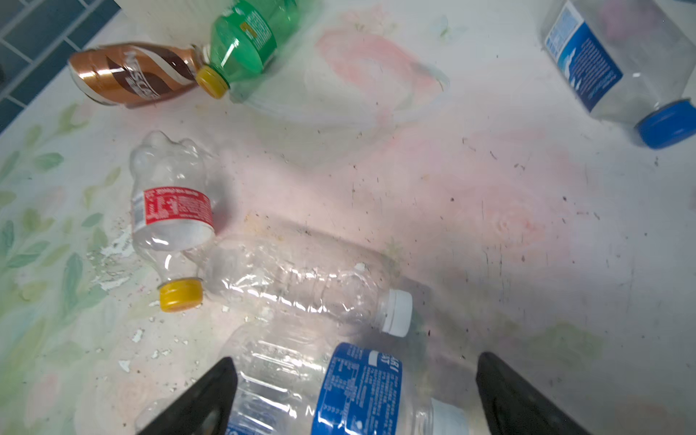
Prompt: Sideways bump of the green bottle at (245, 38) with the gripper: trailing edge is left or right, camera view?
[A] right
[B] left
Response: [A]

Prompt: Which wording, farther from or closer to, turns 'the green bottle at (245, 38) is ___ the lens than the blue-labelled bottle at (357, 391)' into a correct statement?
[A] farther from
[B] closer to
Response: [A]

Prompt: Sorting items by how far they are from the camera, closest first, does the unlabelled white-capped bottle at (301, 286) come after the blue-labelled bottle at (357, 391)?
[A] no
[B] yes
Response: [B]

Prompt: If a tool must reach the unlabelled white-capped bottle at (301, 286) from the side facing the red-labelled bottle at (171, 210), is that left or right, from the camera's view?
[A] left
[B] right
Response: [A]

Prompt: If the green bottle at (245, 38) got shoved away from the blue-labelled bottle at (357, 391), would it move to the right from the camera's view?
[A] yes
[B] no
Response: [B]

